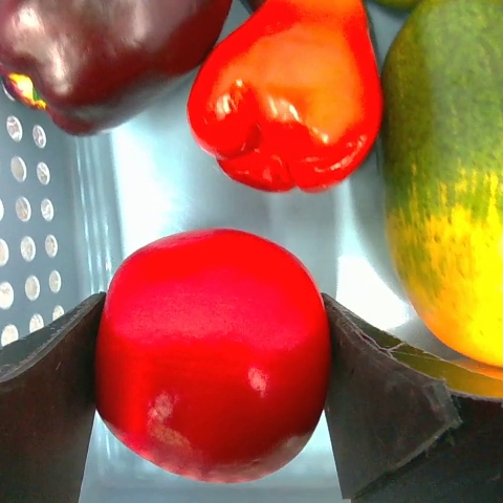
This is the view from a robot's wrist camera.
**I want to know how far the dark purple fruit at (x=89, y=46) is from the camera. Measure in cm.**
roughly 12 centimeters

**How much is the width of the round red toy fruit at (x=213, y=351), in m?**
roughly 0.07 meters

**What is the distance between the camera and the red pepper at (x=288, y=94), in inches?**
roughly 5 inches

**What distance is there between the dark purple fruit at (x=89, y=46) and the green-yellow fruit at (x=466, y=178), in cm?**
roughly 11 centimeters

